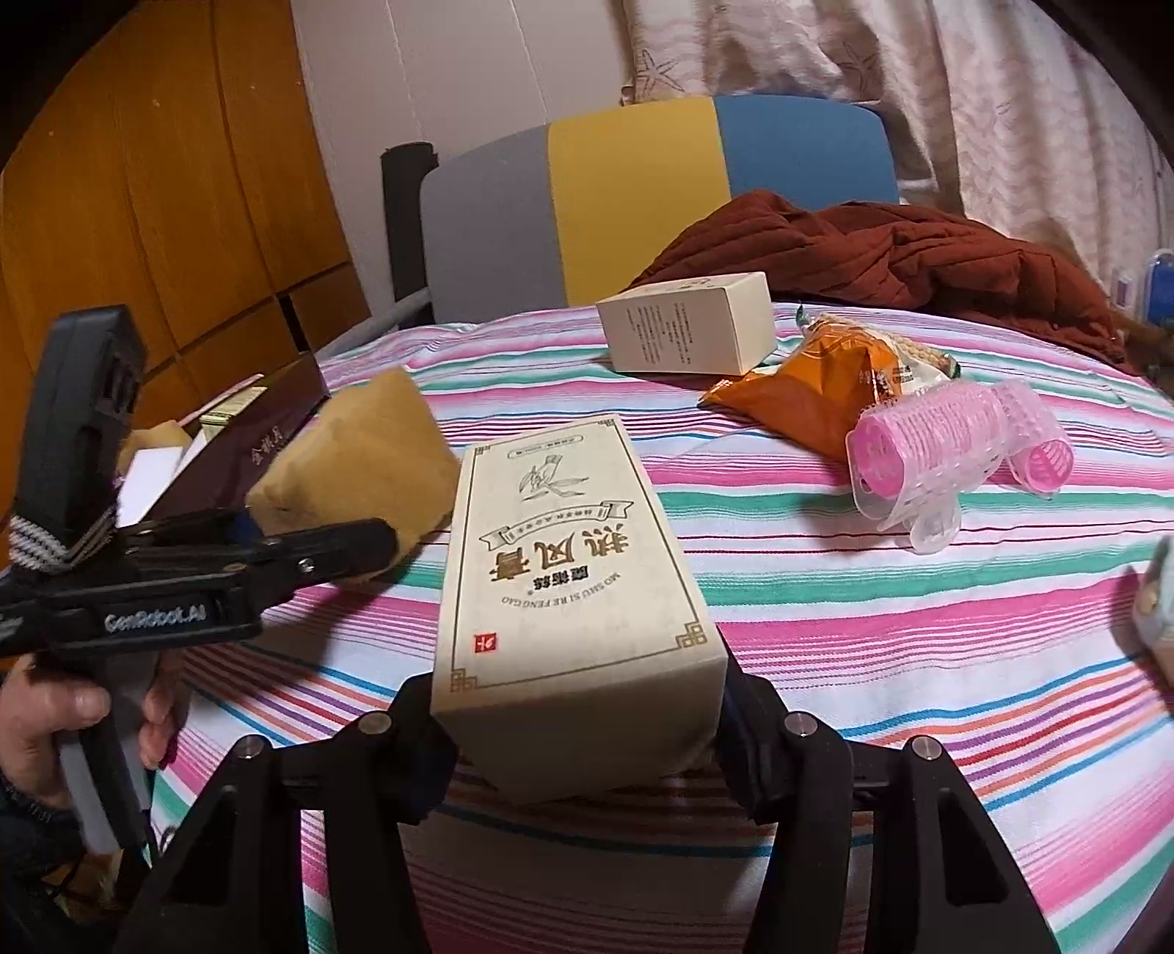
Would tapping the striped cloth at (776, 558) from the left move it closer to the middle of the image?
no

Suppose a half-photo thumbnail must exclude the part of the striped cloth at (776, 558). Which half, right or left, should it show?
left

